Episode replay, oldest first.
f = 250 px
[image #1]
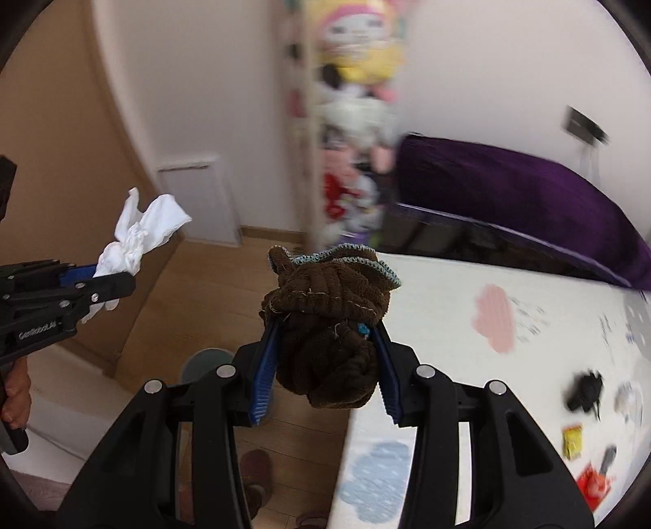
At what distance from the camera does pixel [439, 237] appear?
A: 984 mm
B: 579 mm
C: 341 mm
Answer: A
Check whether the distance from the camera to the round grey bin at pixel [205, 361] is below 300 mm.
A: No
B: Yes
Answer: A
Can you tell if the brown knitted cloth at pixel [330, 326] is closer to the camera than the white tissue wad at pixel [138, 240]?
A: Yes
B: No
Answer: A
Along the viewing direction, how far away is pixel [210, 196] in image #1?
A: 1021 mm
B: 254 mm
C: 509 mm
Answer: A
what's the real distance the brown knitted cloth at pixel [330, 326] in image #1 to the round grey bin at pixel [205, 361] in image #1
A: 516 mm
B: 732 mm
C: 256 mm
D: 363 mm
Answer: B
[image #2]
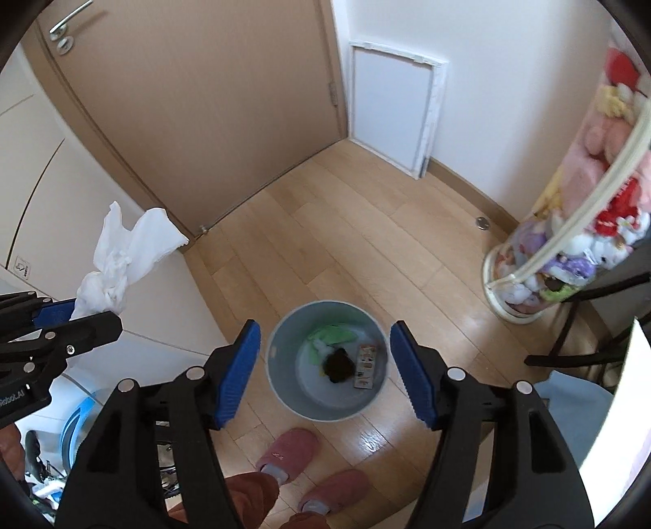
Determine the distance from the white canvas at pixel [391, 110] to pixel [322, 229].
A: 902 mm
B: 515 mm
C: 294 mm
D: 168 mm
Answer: B
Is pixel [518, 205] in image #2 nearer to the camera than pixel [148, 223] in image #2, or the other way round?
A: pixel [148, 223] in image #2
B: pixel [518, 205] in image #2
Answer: A
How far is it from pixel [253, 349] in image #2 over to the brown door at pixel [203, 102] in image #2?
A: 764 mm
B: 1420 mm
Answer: A
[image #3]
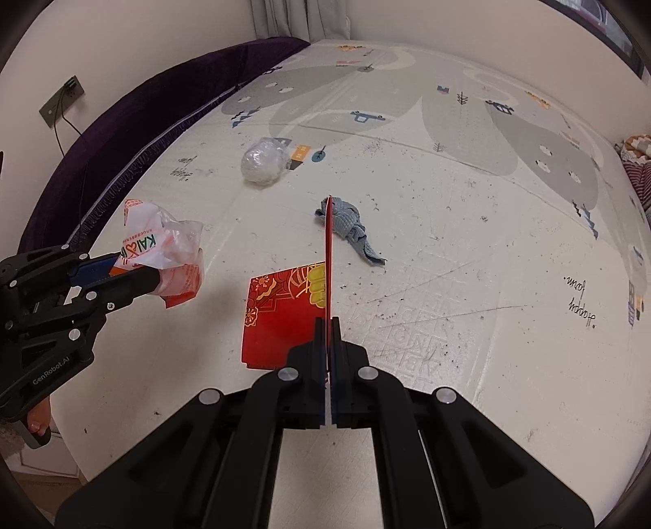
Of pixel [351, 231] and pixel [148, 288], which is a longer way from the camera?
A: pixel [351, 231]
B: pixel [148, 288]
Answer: A
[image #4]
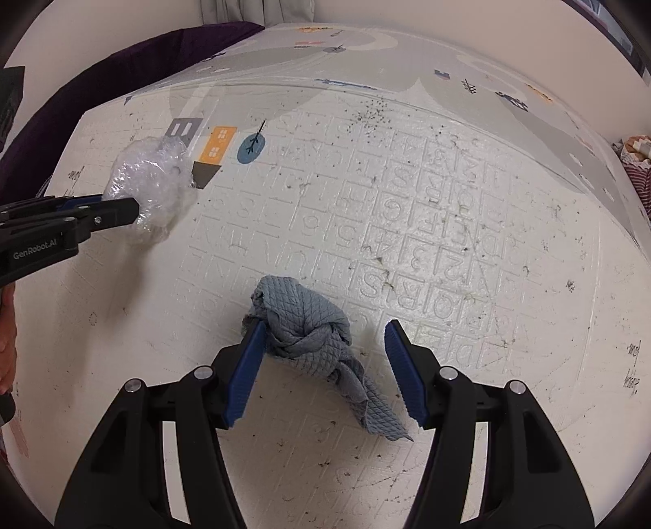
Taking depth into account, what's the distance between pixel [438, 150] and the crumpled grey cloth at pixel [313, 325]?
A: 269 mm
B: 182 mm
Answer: B
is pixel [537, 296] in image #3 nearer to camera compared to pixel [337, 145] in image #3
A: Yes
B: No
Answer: A
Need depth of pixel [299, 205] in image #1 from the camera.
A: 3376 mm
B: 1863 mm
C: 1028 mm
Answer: C
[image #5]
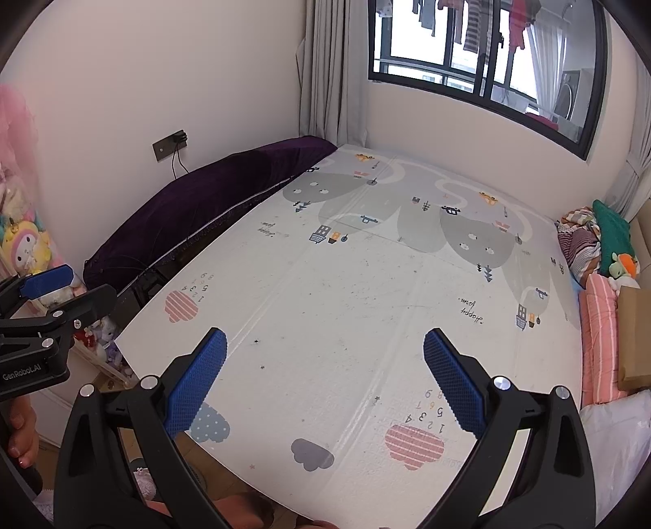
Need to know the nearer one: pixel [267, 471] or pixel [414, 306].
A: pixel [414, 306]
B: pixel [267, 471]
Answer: B
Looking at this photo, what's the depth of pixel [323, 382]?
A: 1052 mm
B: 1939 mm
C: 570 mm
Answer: C
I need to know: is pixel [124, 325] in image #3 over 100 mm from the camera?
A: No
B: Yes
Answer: B
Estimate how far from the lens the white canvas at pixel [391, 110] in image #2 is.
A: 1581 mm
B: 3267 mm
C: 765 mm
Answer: C
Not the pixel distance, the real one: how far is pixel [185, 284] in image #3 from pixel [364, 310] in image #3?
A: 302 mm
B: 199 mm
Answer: B
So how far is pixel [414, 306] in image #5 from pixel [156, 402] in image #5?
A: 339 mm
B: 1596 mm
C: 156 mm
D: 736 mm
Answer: D
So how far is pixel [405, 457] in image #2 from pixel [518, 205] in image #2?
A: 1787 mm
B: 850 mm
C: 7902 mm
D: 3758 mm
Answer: B
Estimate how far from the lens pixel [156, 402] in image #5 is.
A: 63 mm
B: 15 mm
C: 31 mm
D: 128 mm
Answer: A
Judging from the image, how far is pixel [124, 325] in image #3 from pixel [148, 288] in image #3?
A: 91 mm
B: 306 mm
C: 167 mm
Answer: B
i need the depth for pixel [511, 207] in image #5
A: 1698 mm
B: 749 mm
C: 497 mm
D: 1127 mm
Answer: D
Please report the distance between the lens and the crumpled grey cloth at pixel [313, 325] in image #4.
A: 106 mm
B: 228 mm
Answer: A
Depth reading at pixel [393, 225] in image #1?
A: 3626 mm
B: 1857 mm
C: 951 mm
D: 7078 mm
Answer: C
